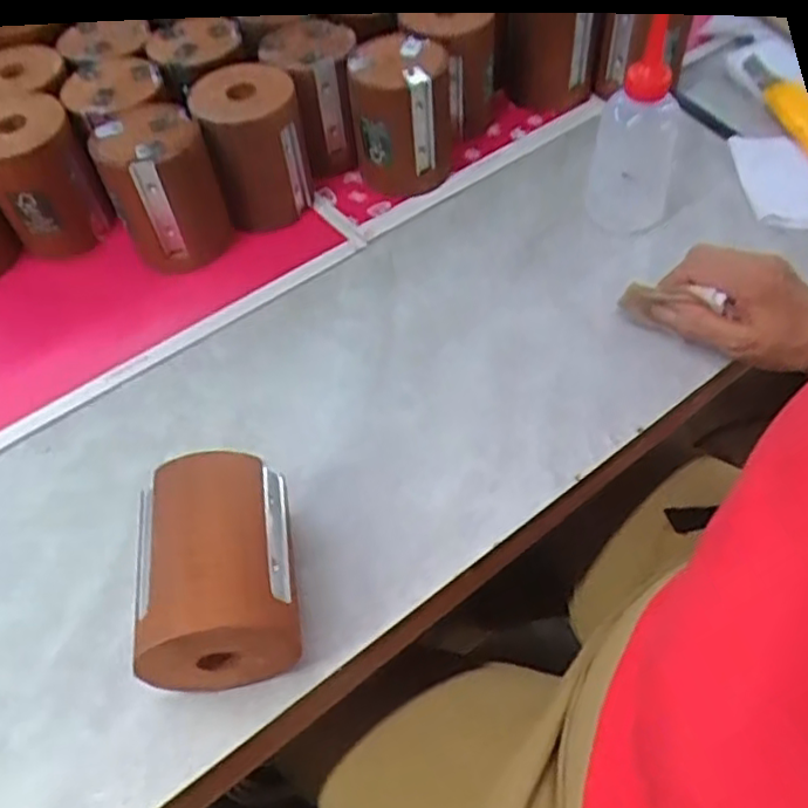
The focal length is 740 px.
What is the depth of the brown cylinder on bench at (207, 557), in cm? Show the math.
Endpoints: (218, 451), (218, 690)
Physical size ≈ 12.6 cm
Apparent size = 690 - 451 = 239 px
Distance from the camera = focal length * physical size / apparent size = 740 * 12.6 / 239 = 39.0 cm
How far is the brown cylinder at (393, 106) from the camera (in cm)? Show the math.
Endpoints: (396, 33), (404, 198)
Physical size ≈ 13.8 cm
Apparent size = sqrt((404 - 396)^2 + (198 - 33)^2) = 165 px
Distance from the camera = focal length * physical size / apparent size = 740 * 13.8 / 165 = 61.9 cm
